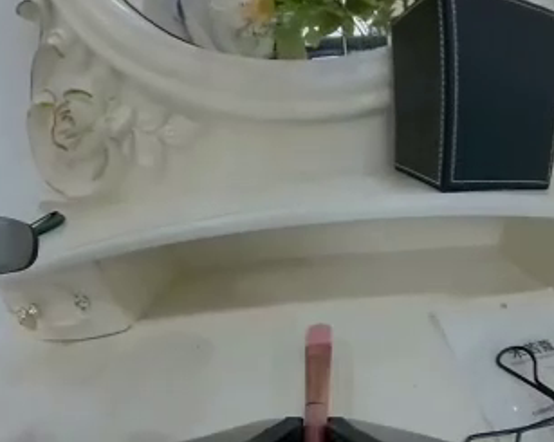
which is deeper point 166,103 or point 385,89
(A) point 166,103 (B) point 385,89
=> A
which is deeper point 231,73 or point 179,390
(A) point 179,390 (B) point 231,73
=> B
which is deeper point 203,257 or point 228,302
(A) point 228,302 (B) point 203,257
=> B
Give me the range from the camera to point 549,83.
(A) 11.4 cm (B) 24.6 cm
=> A
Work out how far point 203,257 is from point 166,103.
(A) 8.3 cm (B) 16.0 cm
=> B
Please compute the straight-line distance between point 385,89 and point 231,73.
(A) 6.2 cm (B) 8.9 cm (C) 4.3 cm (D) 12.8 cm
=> D
